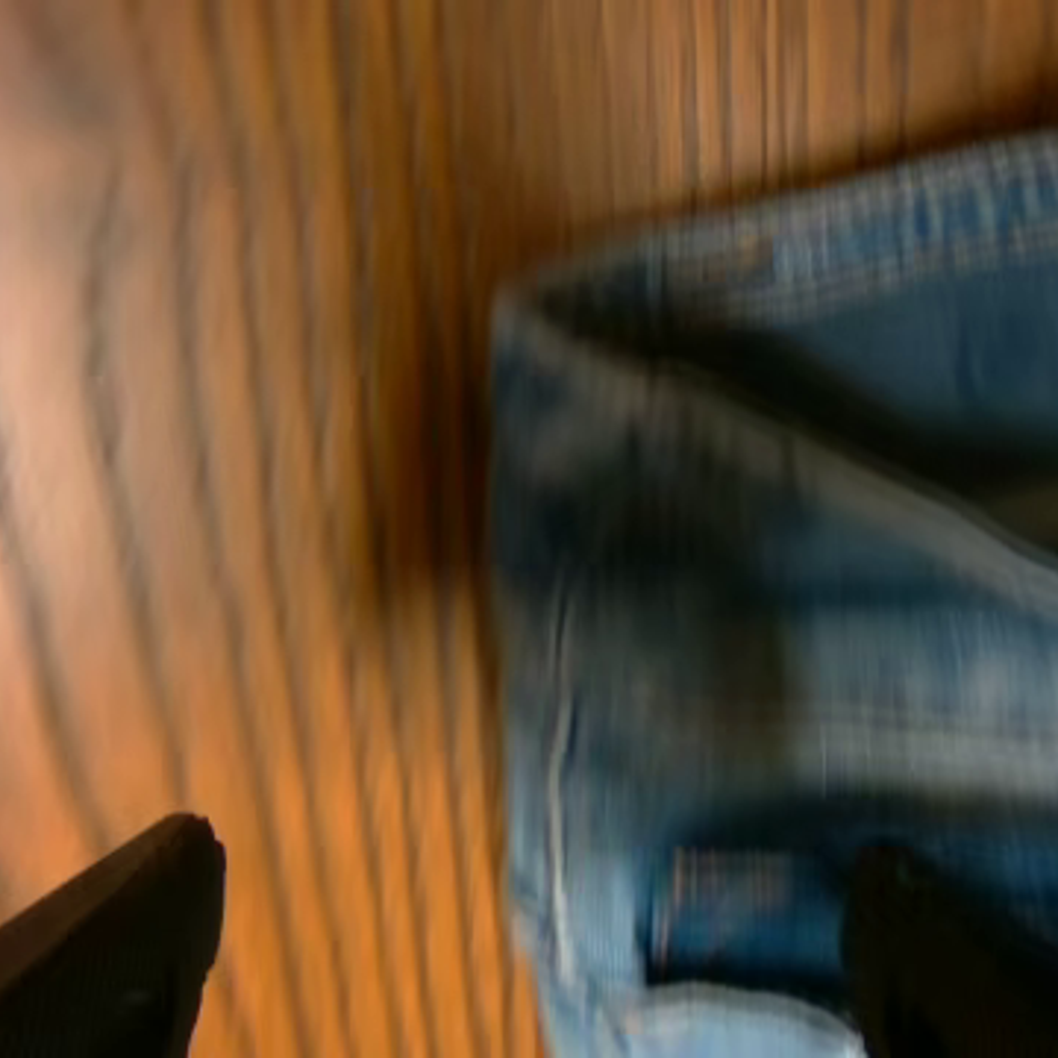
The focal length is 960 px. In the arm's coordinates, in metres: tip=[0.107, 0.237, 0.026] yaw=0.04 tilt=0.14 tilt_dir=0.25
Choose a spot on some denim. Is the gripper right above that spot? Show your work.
Denim: at (985, 439)
Where the gripper would land: (499, 672)
Gap right in the picture ~ 0.059 m
Gap up in the picture ~ 0.033 m
Picture right, in the arm's axes = (cos(yaw), sin(yaw)) = (cos(0.04), sin(0.04)) = (0.999, 0.040)
Picture up, in the arm's axes = (-sin(yaw), cos(yaw)) = (-0.040, 0.999)
Move = gap right * picture right + gap up * picture up = 0.059 * (0.999, 0.040) + 0.033 * (-0.040, 0.999) = (0.058, 0.035) m
New position = tip + move = (0.107, 0.237) + (0.058, 0.035) = (0.165, 0.272) m
Distance to move = sqrt(0.058**2 + 0.035**2) = 0.068 m
Lined up (within 0.02 m)? 0.068 >= 0.02, so no
